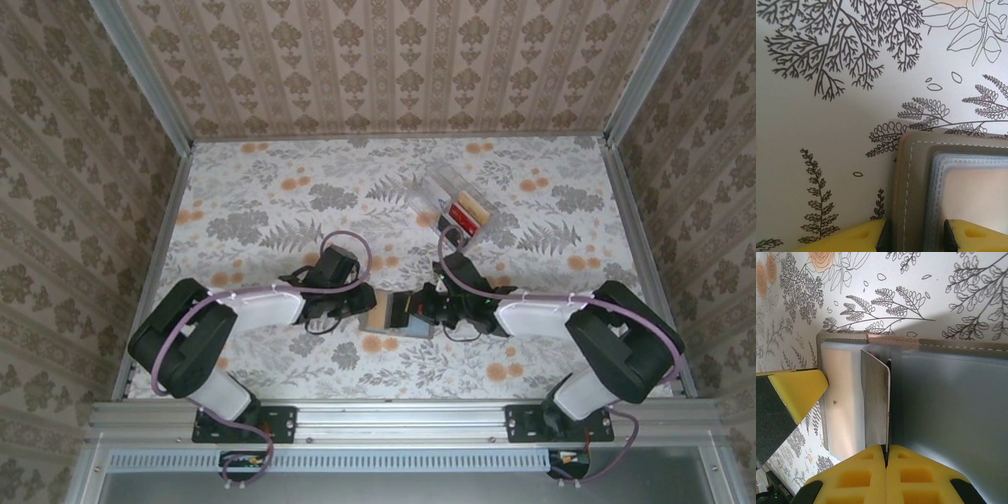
The estimated depth of the grey-taupe folding card holder at pixel (980, 195) from the camera is 4 inches.
Depth aside, aligning with the grey-taupe folding card holder at pixel (980, 195) needs a move of 1 inch to the right and 0 inches up.
